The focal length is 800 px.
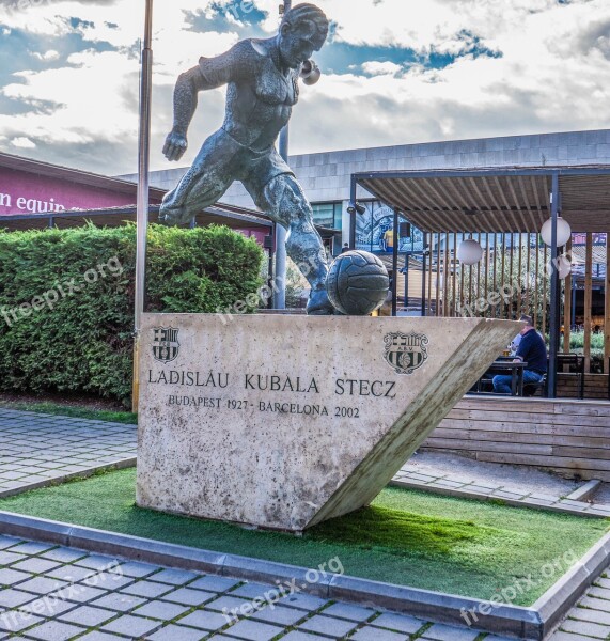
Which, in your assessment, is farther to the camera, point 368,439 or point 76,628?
point 368,439

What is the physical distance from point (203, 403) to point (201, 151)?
182cm

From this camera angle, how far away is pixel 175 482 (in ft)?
16.8

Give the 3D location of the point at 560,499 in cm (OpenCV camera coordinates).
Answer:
(210, 147, 655)

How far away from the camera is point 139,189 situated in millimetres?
9406

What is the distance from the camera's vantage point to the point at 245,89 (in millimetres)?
5367

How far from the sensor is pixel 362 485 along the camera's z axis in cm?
498

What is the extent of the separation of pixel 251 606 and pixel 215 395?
1525mm

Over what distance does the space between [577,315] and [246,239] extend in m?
18.0

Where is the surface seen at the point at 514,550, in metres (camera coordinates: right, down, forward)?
(1.22, 1.34, 4.63)

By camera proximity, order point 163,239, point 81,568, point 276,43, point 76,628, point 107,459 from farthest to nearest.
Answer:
point 163,239 > point 107,459 > point 276,43 > point 81,568 > point 76,628

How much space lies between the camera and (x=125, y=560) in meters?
4.45

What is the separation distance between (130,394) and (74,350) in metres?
1.11

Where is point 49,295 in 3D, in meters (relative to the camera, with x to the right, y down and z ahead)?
(-3.60, -0.35, 11.22)

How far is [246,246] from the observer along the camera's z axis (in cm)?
1098

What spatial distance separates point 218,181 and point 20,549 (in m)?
2.73

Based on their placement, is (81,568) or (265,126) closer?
(81,568)

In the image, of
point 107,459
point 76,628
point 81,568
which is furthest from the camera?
point 107,459

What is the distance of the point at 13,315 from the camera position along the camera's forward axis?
37.8ft

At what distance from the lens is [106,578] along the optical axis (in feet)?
13.6

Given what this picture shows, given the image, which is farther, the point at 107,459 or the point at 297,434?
the point at 107,459

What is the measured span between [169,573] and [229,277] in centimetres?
684

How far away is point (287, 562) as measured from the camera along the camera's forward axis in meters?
4.25
